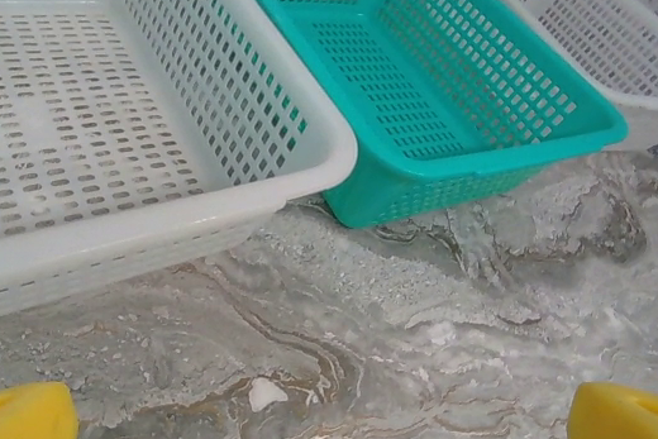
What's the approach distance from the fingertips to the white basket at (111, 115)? Still 286 mm.
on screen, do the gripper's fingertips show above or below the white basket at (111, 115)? In the photo, the gripper's fingertips are below the white basket at (111, 115).
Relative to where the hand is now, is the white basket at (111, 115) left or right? Left, judging by the image.
